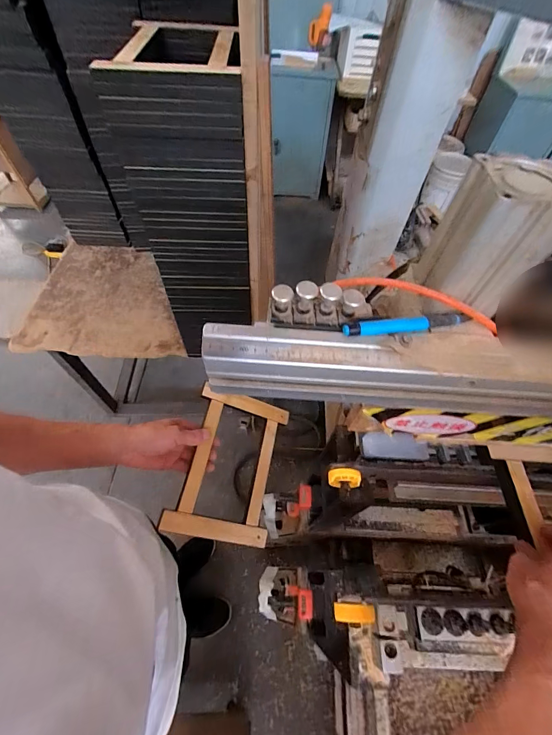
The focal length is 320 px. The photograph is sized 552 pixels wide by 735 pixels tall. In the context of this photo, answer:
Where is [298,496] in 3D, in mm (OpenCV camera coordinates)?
(60, 328, 866)

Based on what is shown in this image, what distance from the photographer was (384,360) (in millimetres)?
290

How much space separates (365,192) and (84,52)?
0.77m

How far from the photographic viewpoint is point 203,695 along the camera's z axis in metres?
1.12

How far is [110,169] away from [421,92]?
0.89m

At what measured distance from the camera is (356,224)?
82.8 cm

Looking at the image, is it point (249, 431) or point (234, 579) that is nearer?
point (234, 579)

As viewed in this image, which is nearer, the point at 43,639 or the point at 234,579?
the point at 43,639

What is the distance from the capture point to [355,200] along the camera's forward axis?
781mm

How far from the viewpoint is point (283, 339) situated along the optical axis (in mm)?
288

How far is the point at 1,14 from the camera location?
2.261 feet

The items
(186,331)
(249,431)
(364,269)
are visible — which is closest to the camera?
(186,331)

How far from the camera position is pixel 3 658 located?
0.18m

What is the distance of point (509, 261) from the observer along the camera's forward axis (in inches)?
9.66

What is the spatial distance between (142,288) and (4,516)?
1.01 m

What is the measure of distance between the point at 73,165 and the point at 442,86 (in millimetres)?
1043

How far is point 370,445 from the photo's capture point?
507mm

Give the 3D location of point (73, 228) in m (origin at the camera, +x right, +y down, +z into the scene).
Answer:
(-0.766, -0.533, 1.205)

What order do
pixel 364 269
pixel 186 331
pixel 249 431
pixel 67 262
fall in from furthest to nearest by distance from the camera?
pixel 249 431 > pixel 67 262 > pixel 364 269 > pixel 186 331

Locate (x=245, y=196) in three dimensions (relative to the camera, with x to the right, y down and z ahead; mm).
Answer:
(-49, -285, 517)

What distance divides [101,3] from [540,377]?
1.06 meters

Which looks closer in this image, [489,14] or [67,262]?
[489,14]

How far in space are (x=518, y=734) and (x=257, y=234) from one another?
0.66 metres
